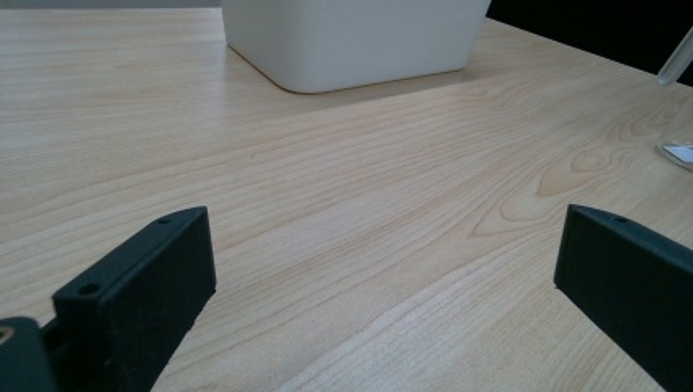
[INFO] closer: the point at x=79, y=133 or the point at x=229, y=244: point at x=229, y=244
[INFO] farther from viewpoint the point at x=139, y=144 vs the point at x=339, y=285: point at x=139, y=144
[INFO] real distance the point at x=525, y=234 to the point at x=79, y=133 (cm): 27
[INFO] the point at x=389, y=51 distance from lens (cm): 32
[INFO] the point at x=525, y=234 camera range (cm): 20
